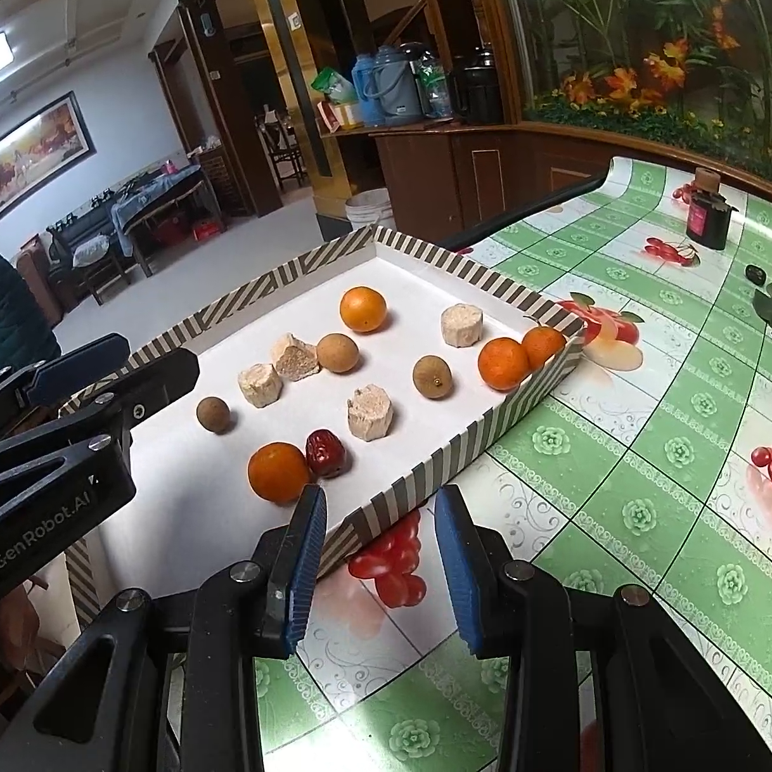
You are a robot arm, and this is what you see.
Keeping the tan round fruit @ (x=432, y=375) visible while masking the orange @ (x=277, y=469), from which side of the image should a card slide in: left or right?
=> left
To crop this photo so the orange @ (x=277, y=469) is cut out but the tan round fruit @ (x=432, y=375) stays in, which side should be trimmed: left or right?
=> left
